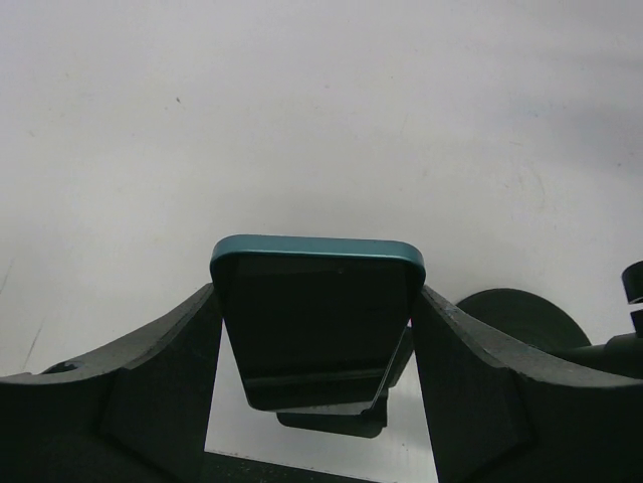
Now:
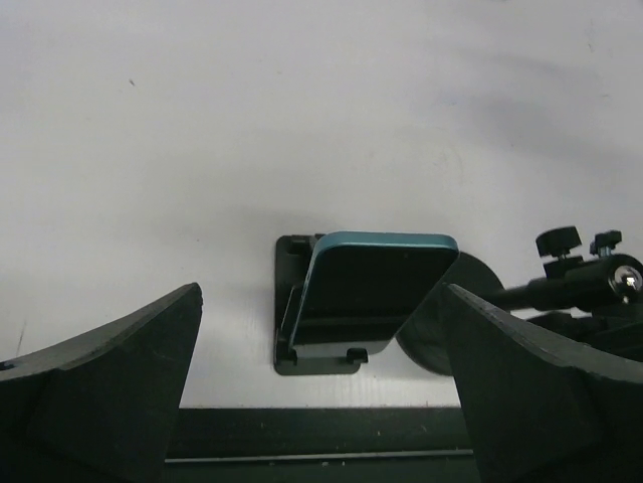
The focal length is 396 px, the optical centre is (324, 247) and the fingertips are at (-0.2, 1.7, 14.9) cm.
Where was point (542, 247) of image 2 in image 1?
[630, 288]
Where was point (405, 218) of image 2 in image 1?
[462, 249]
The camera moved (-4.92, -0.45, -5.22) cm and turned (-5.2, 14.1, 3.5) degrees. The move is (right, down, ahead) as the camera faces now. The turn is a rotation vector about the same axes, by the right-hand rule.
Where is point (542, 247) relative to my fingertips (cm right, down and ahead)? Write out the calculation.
Same point in image 1: (630, 288)
Lens distortion: small
With the camera's turn undone = (630, 288) rotated by (5.2, -14.1, -3.5) degrees = (497, 235)
Shift in x = 497 - 542 = -45 px
Pixels from centre = 497 - 324 = 173 px
Depth = (focal length * move right - pixels from centre * move ahead) / shift = (396 * (-4.92) - 173 * (-5.22)) / (-45) = (-1948.32 - (-903.06)) / (-45) = -1045.26 / (-45) = 23.2 cm
Right of the camera ~ 12.9 cm
Down from the camera ~ 0.0 cm
From the fingertips = (right, down, depth) - fingertips = (12.9, 0.0, 23.2) - (-0.2, 1.7, 14.9) = (13.1, -1.7, 8.3) cm
Between the fingers? no
